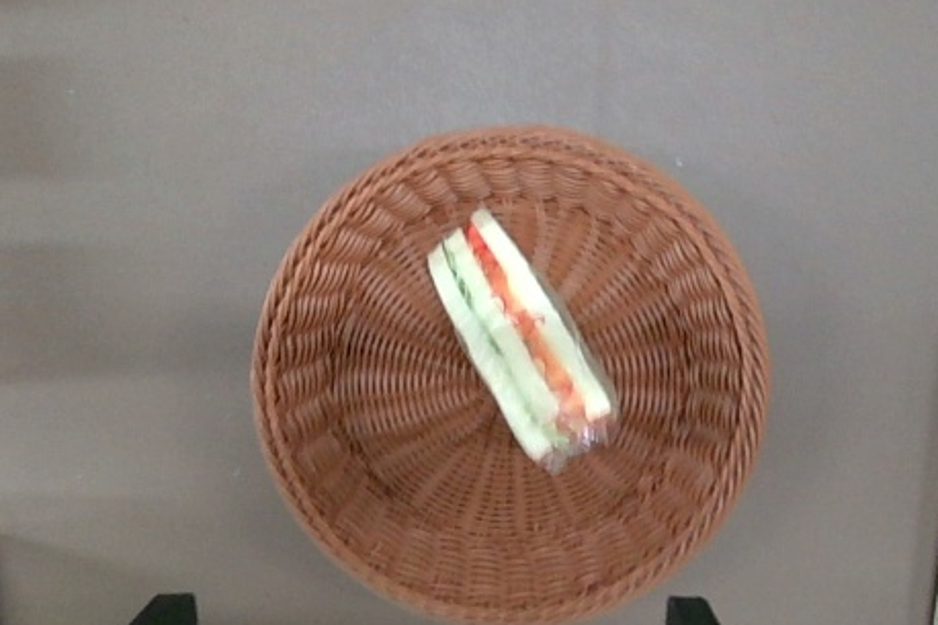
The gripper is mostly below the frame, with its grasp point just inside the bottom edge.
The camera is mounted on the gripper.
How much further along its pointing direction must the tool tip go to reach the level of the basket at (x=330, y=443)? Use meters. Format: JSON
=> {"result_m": 0.324}
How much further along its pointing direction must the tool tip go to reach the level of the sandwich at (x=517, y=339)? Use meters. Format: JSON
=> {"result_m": 0.241}
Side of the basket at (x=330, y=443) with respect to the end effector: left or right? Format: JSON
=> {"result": "left"}
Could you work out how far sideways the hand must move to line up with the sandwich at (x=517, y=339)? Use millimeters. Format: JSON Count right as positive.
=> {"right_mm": 24}
